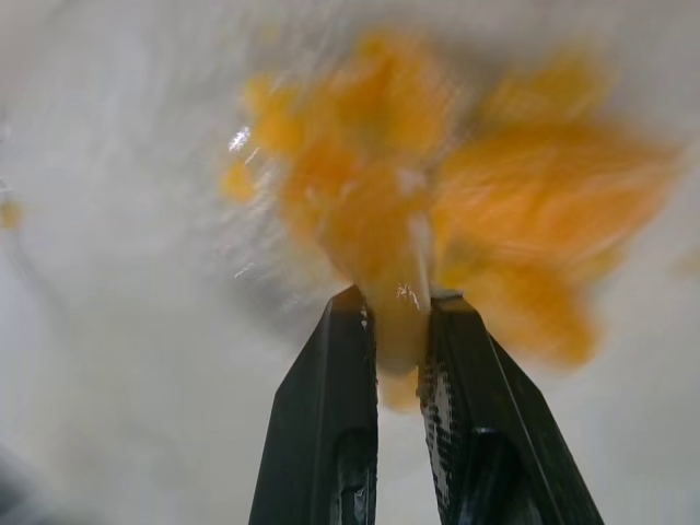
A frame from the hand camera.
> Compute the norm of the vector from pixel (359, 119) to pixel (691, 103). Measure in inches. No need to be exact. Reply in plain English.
roughly 4 inches
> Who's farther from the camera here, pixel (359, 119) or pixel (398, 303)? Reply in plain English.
That's pixel (359, 119).
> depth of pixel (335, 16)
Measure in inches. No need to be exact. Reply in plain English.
About 5 inches from the camera.
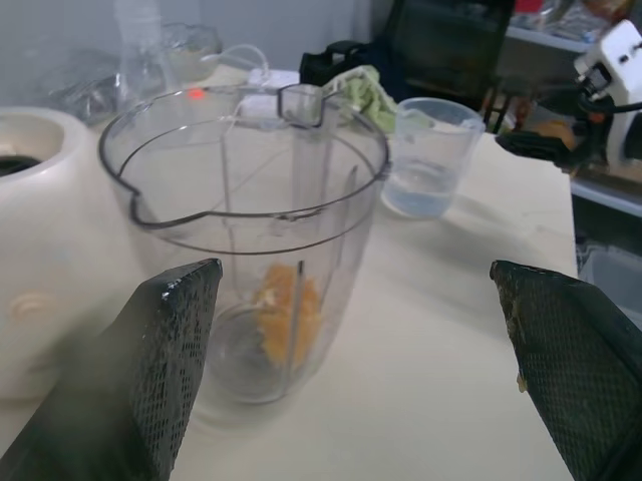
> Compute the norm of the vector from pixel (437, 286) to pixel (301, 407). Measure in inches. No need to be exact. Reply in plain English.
roughly 7 inches
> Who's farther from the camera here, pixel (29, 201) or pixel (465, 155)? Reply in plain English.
That's pixel (465, 155).
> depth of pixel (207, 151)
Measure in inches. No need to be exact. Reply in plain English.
About 9 inches from the camera.
